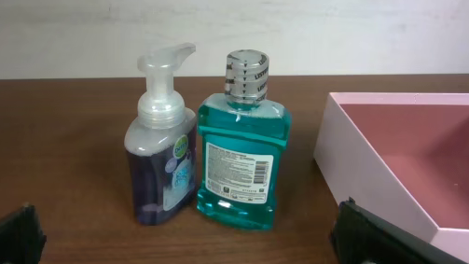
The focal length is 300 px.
> how far left or right do the fingers have to go to be in line with the teal bottle @ [243, 121]
In mm, please. Just the number. Use signs: + is left.
-42
> Is the teal bottle @ [243, 121] beyond where the jaws end up after a 90mm advance along their pointing direction?
Yes
